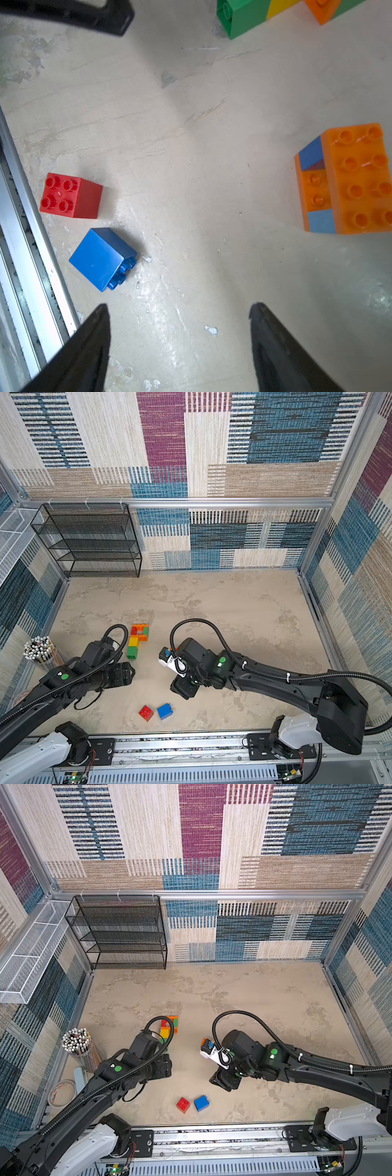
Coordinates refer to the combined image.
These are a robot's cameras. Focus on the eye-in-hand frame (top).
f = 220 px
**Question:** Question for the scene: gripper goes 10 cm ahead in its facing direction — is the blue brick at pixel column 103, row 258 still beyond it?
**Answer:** nope

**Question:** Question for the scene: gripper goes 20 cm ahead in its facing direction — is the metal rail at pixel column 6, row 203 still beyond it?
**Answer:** nope

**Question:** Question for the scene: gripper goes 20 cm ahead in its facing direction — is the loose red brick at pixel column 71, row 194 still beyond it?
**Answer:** nope

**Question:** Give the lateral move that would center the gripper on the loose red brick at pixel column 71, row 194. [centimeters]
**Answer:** 9.3 cm left

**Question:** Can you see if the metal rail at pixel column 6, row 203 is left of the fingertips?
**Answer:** yep

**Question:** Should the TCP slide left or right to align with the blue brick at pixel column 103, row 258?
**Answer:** left

